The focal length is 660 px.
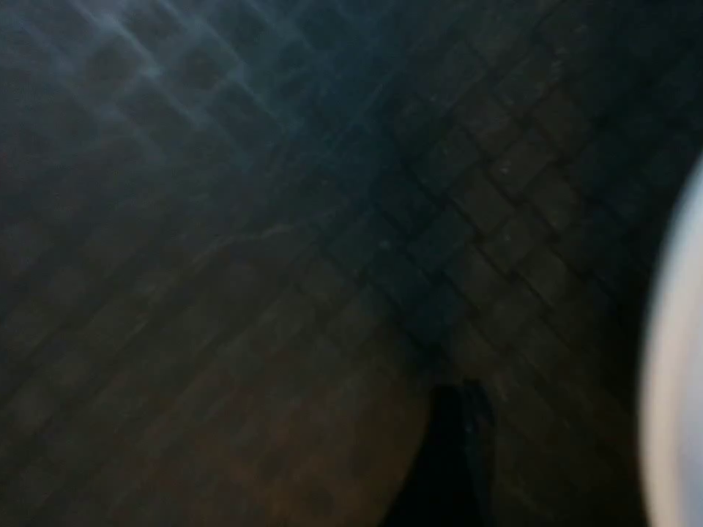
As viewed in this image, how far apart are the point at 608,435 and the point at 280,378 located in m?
0.068

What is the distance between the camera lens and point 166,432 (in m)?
0.123

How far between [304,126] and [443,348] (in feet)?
0.159

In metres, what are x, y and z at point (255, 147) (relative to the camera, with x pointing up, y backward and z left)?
(0.020, -0.114, 0.016)

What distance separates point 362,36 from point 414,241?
0.119 ft

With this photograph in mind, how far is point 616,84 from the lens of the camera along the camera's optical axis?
11.7 cm

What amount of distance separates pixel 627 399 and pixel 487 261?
1.68 inches

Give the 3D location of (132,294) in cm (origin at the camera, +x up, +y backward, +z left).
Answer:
(-0.5, -11.7, 3.8)

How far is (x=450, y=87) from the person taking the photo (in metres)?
0.115

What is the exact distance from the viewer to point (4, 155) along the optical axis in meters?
0.111

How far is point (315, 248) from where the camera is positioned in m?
0.118

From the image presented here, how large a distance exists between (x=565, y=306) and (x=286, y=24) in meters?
0.072

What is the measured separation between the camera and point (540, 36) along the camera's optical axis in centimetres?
11.4

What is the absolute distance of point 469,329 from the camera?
12.5 centimetres

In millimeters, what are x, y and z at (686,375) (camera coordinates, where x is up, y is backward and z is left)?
(-21, -122, -63)

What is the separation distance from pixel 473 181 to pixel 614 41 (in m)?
0.034

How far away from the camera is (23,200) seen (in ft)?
0.368

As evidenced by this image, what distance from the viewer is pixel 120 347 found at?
0.389 ft
